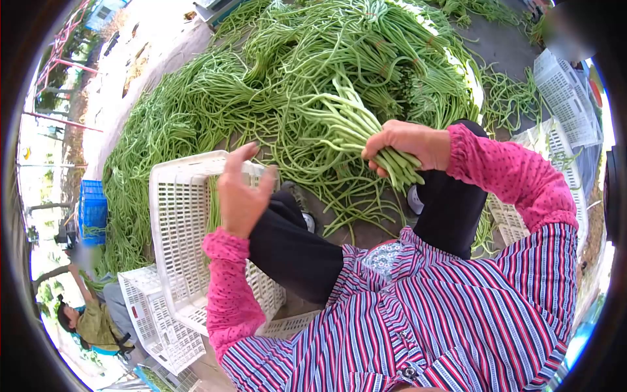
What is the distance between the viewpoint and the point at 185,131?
739mm

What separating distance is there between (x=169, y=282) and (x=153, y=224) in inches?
9.34

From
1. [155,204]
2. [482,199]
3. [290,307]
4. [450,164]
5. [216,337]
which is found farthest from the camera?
[290,307]

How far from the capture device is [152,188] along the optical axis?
0.54 meters

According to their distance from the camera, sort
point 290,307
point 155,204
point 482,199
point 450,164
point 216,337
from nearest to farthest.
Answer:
point 450,164 < point 216,337 < point 482,199 < point 155,204 < point 290,307

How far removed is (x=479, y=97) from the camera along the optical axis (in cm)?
50.6

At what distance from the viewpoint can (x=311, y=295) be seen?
0.39m

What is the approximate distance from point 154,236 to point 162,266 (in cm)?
11.7

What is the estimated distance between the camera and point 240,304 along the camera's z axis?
0.965ft

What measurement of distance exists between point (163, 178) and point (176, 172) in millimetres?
61

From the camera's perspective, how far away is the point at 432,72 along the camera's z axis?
18.77 inches

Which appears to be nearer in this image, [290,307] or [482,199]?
[482,199]

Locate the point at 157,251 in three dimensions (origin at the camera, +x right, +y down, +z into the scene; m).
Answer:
(-0.576, 0.200, 0.550)

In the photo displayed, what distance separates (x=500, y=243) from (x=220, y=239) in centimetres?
112.4

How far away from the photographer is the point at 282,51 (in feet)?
2.23

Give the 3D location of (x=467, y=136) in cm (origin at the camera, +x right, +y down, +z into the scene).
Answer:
(18.2, -7.3, 18.1)

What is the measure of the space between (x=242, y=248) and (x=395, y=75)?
58.1 centimetres

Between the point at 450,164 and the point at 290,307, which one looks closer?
the point at 450,164

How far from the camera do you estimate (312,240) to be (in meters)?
0.40

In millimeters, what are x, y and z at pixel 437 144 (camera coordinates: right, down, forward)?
(150, -65, 207)

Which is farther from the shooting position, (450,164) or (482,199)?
(482,199)

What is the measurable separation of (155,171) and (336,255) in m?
0.65

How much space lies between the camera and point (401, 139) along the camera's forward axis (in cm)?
22.9
